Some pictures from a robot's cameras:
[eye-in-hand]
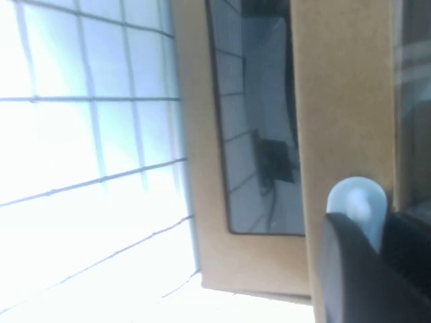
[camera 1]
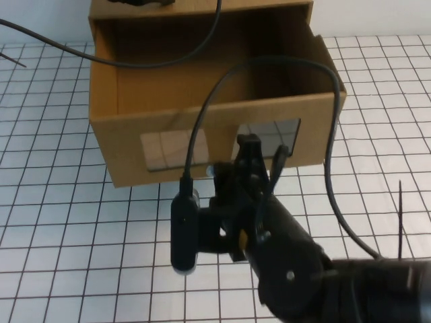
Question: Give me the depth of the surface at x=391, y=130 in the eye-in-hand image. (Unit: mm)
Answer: 114 millimetres

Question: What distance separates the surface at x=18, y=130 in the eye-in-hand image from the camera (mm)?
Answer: 202 millimetres

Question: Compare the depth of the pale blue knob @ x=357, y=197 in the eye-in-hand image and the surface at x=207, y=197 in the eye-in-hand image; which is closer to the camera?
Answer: The pale blue knob @ x=357, y=197 in the eye-in-hand image

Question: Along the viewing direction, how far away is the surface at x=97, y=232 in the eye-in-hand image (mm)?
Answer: 243 millimetres

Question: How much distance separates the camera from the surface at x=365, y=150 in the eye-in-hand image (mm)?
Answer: 117 millimetres

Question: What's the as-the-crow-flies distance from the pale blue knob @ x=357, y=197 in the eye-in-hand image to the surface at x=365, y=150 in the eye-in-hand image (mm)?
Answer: 14 millimetres

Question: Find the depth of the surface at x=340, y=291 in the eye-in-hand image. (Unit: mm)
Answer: 76 millimetres

